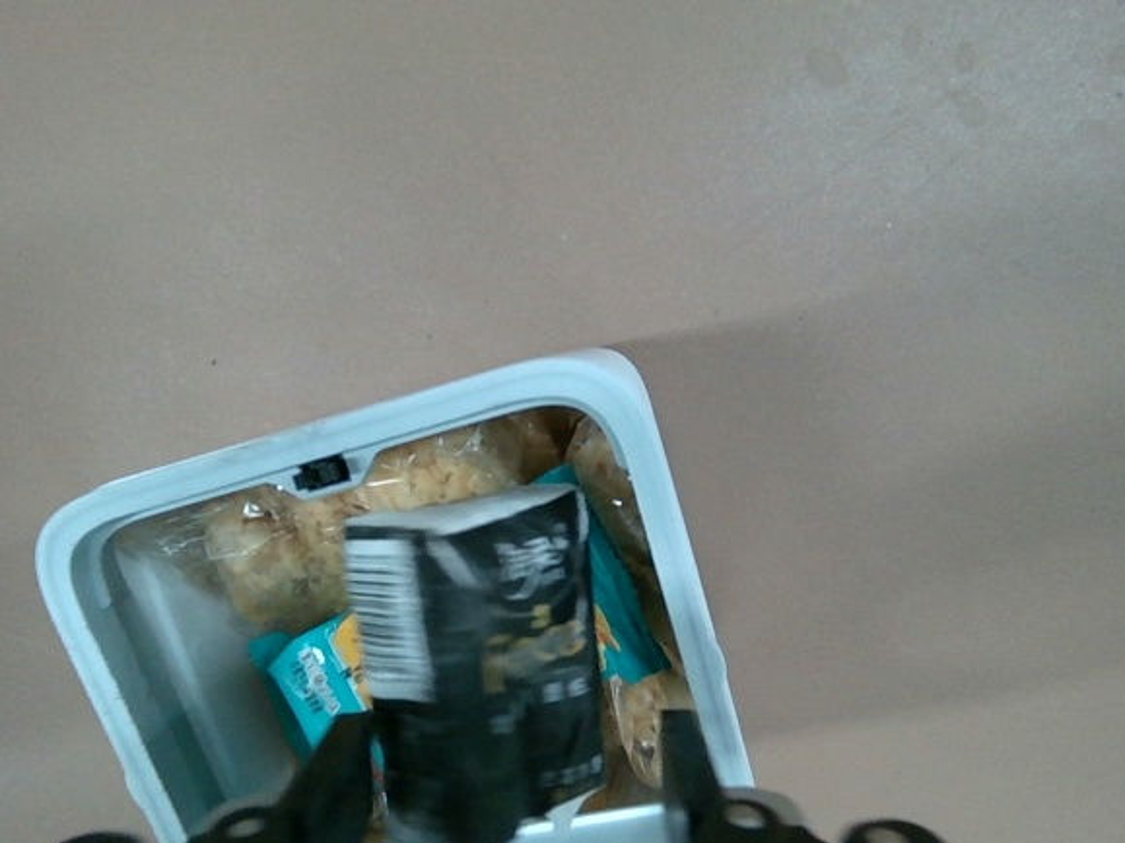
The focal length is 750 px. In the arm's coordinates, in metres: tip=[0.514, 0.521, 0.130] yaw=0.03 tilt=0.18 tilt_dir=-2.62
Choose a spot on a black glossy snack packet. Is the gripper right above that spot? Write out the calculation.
Black glossy snack packet: at (478, 680)
Going straight down, the gripper lands at: (514, 742)
Gap right in the image ≈ -0.003 m
Gap up in the image ≈ 0.023 m
Image right, in the arm's axes = (cos(yaw), sin(yaw)) = (cos(0.03), sin(0.03)) = (1.000, 0.030)
Image up, in the arm's axes = (-sin(yaw), cos(yaw)) = (-0.030, 1.000)
Move = gap right × image right + gap up × image up = -0.003 × (1.000, 0.030) + 0.023 × (-0.030, 1.000) = (-0.004, 0.023) m
New position = tip + move = (0.514, 0.521) + (-0.004, 0.023) = (0.510, 0.544) m
Length of the move = √((-0.004)² + 0.023²) = 0.023 m
Lined up (within 0.02 m)? 0.023 ≥ 0.02, so no
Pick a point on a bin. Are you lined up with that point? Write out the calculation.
Bin: at (78, 583)
Going straight down, the gripper lands at: (514, 742)
Gap right in the image ≈ -0.104 m
Gap up in the image ≈ 0.032 m
Image right, in the arm's axes = (cos(yaw), sin(yaw)) = (cos(0.03), sin(0.03)) = (1.000, 0.030)
Image up, in the arm's axes = (-sin(yaw), cos(yaw)) = (-0.030, 1.000)
Move = gap right × image right + gap up × image up = -0.104 × (1.000, 0.030) + 0.032 × (-0.030, 1.000) = (-0.105, 0.029) m
New position = tip + move = (0.514, 0.521) + (-0.105, 0.029) = (0.409, 0.550) m
Length of the move = √((-0.105)² + 0.029²) = 0.109 m
Lined up (within 0.02 m)? 0.109 ≥ 0.02, so no
